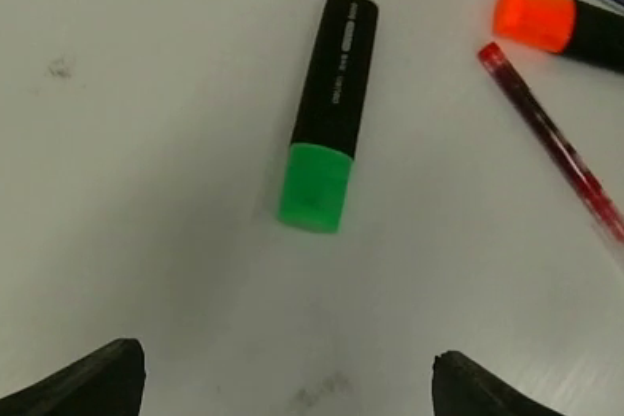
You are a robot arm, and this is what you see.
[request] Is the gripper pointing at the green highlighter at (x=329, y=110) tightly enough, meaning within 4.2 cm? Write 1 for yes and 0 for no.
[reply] 1
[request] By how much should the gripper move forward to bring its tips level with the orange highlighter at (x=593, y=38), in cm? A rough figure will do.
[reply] About 19 cm.
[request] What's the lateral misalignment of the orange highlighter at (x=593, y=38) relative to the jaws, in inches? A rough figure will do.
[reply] Right 5 in.
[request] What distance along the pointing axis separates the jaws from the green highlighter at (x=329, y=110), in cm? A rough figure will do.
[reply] About 14 cm.
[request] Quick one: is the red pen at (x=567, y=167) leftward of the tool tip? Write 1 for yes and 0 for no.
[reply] 0
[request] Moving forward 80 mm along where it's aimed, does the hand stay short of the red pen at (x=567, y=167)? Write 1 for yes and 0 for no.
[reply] 1
